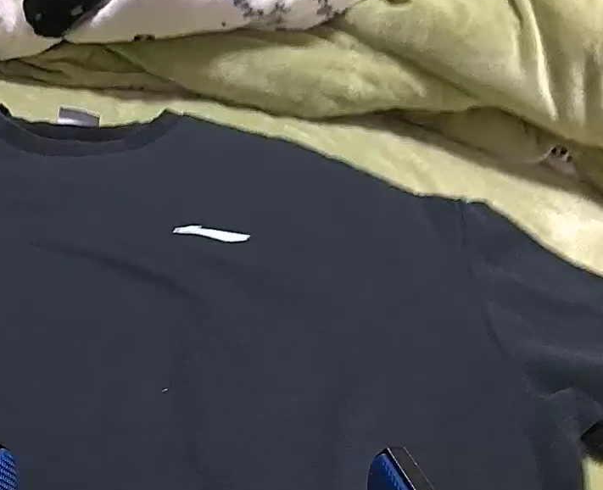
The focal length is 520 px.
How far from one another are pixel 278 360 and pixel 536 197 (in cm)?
39.7

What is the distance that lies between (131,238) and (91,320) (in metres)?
0.069

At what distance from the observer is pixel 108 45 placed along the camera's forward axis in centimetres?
48.3

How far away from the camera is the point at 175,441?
19.8 centimetres

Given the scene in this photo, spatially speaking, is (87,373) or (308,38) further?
(308,38)

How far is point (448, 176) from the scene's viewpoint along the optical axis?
19.21 inches

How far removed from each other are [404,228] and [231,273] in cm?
14.2

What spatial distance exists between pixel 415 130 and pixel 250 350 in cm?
39.4

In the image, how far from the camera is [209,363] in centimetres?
23.6

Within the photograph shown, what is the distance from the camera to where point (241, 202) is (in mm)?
350

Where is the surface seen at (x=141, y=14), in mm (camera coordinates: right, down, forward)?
(-136, -216, 433)

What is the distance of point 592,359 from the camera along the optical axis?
292 millimetres

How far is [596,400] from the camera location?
26.2cm

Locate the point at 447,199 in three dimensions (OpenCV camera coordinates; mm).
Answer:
(118, -38, 411)

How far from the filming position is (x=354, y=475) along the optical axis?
0.203m

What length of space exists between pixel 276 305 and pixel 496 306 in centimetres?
14.8

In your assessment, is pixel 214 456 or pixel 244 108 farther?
pixel 244 108

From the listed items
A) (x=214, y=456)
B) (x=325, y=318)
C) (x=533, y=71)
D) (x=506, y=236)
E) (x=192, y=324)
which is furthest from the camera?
(x=533, y=71)

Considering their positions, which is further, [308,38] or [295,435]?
[308,38]

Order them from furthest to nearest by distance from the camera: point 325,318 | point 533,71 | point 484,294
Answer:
point 533,71 → point 484,294 → point 325,318

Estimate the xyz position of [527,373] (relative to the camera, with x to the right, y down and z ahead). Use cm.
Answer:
(13.1, 6.7, 27.1)

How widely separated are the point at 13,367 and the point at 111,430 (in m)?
0.058

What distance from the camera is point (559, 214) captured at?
50.6cm
